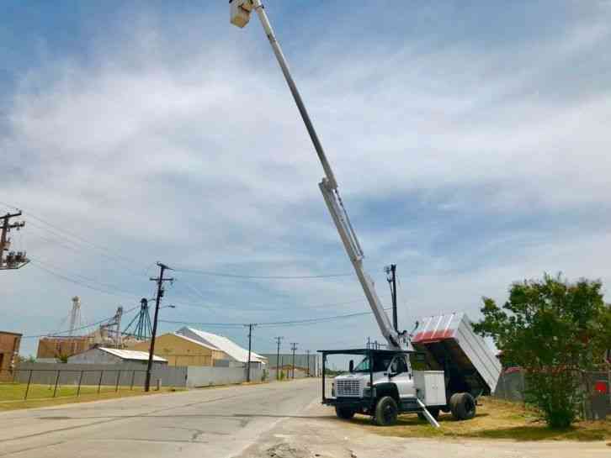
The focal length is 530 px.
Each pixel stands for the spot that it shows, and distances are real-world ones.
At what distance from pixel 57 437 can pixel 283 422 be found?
23.9 feet

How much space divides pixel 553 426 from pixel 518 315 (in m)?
3.13

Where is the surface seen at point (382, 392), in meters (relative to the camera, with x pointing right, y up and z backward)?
(2.57, -5.46, -17.73)

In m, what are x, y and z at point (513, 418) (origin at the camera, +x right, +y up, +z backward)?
(7.61, -6.92, -19.39)

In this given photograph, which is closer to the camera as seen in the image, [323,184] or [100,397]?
[323,184]

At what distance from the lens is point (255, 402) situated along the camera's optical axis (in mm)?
28625

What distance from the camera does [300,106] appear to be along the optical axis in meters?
17.9

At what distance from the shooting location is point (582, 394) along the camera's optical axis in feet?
48.3

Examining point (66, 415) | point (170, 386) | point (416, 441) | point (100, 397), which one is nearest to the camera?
point (416, 441)

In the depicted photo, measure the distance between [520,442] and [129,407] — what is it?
18.0 meters

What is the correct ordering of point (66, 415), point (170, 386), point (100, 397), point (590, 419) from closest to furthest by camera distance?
point (590, 419) → point (66, 415) → point (100, 397) → point (170, 386)

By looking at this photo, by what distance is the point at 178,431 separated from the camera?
1451 cm

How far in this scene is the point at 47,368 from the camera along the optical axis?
188 ft

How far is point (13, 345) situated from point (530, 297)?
5029 cm

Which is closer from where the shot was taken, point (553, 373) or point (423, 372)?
point (553, 373)

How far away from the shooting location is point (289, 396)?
36.7m

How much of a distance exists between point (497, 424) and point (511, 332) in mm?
4019

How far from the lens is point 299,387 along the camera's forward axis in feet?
177

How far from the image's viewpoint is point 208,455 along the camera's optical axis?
10383 millimetres

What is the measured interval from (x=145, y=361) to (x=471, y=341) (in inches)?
2140

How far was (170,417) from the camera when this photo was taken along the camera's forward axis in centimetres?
1894

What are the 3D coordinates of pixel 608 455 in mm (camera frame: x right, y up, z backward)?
(6028, -4515, -10539)
